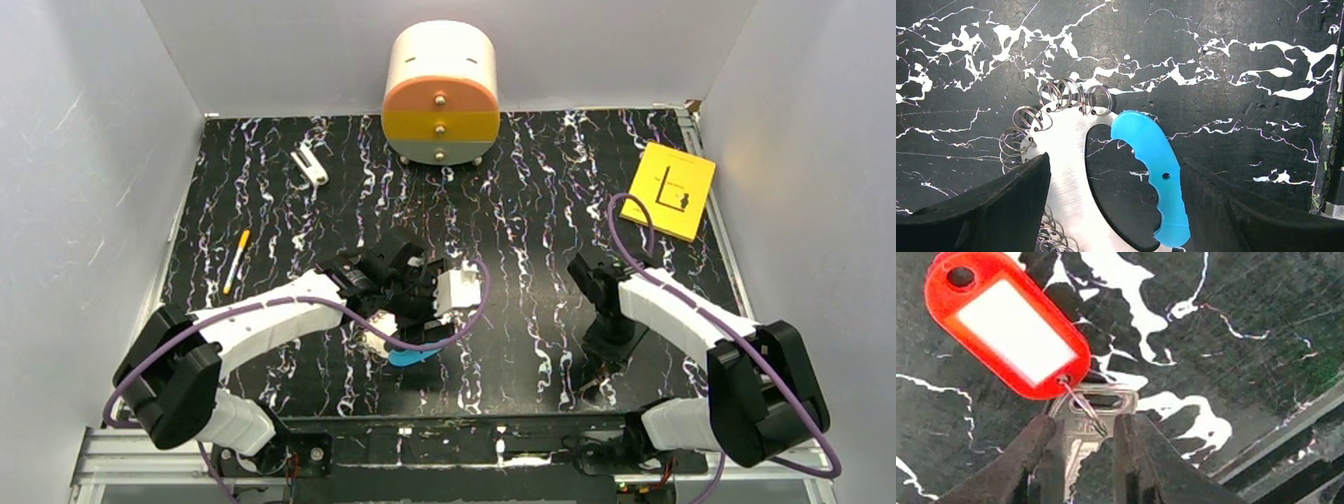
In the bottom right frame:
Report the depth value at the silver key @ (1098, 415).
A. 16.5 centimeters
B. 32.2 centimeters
A
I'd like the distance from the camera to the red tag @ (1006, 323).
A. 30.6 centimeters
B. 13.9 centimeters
B
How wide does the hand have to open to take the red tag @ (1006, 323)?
2.3 centimeters
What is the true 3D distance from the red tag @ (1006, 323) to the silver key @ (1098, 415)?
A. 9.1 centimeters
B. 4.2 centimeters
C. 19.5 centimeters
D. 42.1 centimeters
B
